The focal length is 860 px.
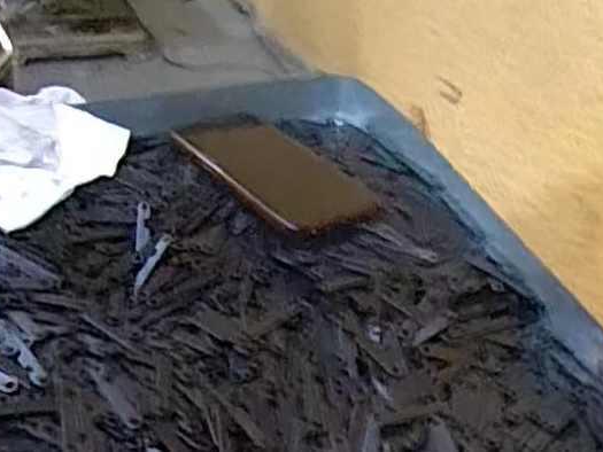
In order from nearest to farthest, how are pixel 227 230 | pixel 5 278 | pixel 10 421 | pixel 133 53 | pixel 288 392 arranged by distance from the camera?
pixel 10 421, pixel 288 392, pixel 5 278, pixel 227 230, pixel 133 53

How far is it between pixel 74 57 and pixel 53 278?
2.427m

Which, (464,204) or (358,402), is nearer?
(358,402)

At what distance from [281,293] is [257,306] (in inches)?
0.75

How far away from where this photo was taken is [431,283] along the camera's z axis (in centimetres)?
53.1

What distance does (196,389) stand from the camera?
1.478 ft

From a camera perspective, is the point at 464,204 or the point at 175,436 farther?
the point at 464,204

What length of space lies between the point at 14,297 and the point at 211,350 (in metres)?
0.122

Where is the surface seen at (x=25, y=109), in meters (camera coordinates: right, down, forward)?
(-0.187, -0.079, 0.576)

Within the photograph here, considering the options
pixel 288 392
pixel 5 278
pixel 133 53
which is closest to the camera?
pixel 288 392

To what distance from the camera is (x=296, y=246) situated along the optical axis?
553mm

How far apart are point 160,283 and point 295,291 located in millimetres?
82

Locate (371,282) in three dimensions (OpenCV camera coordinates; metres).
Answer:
(0.043, 0.035, 0.531)

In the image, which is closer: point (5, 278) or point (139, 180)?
point (5, 278)

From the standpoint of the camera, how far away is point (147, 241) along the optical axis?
544mm

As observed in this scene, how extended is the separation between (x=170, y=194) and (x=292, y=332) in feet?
0.501

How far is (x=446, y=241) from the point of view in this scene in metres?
0.568

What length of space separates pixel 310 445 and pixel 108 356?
12.0 centimetres

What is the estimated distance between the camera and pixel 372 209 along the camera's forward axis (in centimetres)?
57.8

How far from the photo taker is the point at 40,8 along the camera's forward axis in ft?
8.727

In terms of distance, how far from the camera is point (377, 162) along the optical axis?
2.172ft

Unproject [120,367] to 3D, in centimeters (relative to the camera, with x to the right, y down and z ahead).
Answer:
(-9.7, 7.6, 45.8)

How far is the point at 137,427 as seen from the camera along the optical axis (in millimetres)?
426
